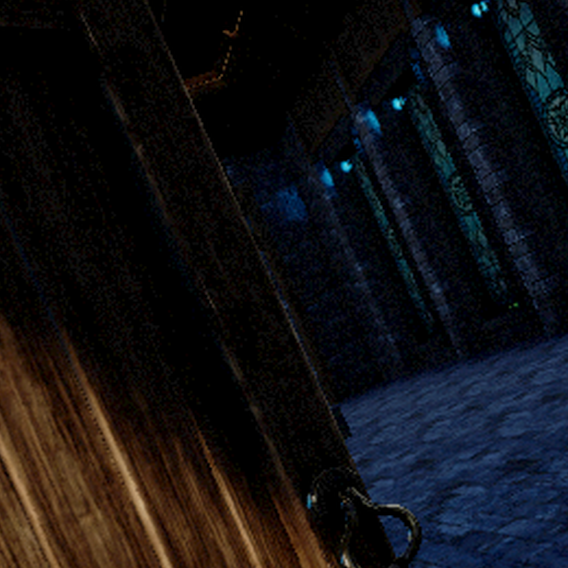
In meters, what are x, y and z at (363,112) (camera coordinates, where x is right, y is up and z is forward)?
(1.61, 3.41, 15.27)

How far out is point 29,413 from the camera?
709 mm

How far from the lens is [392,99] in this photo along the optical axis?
48.2ft

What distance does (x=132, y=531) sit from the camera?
0.73m

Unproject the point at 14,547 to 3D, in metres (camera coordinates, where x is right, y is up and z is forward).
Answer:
(-0.26, -0.26, 0.64)

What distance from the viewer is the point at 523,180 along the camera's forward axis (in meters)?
11.9

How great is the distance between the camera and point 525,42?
37.1ft

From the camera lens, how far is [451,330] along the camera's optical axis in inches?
586

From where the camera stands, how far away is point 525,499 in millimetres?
4036

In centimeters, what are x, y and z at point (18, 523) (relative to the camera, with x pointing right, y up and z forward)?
(-26, -24, 65)

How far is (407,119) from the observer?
14.7 m

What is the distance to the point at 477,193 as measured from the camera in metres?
13.1
